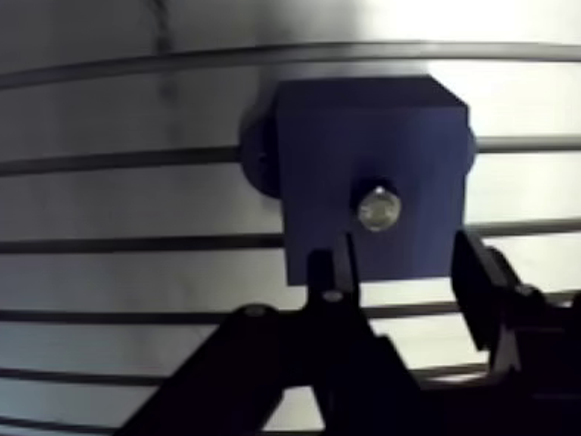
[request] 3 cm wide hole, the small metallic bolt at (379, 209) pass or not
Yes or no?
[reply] yes
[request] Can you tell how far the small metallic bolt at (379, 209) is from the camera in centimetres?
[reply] 21.4 cm
